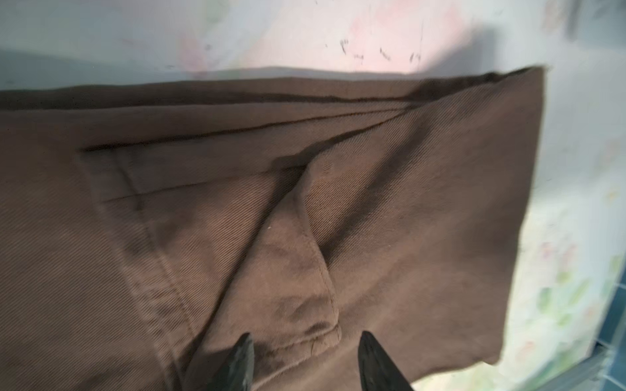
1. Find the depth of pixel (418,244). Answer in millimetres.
approx. 153 millimetres
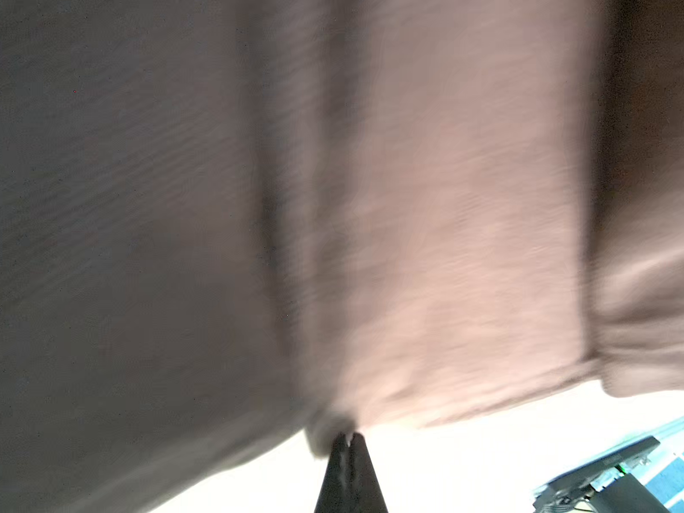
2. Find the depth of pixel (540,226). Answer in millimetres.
approx. 64 millimetres
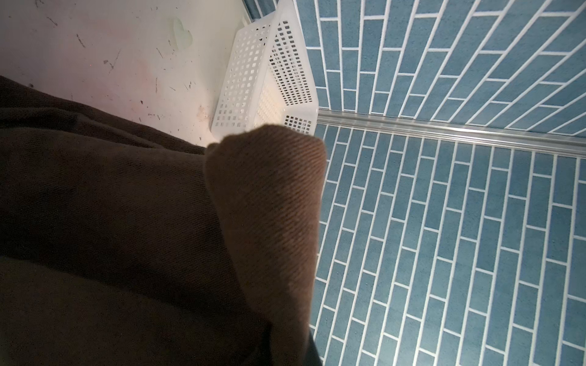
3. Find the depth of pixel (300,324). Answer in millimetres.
approx. 64 millimetres
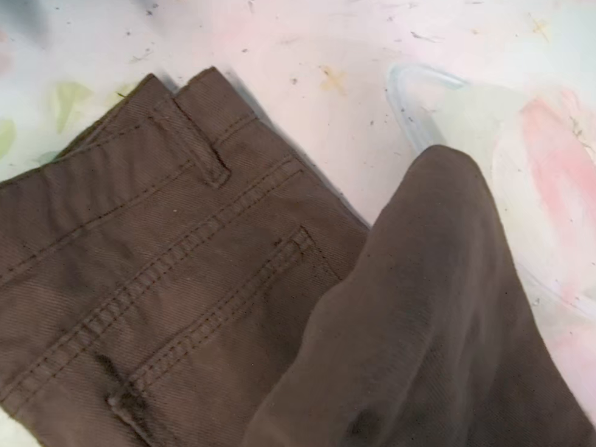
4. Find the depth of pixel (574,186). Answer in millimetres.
approx. 336 millimetres
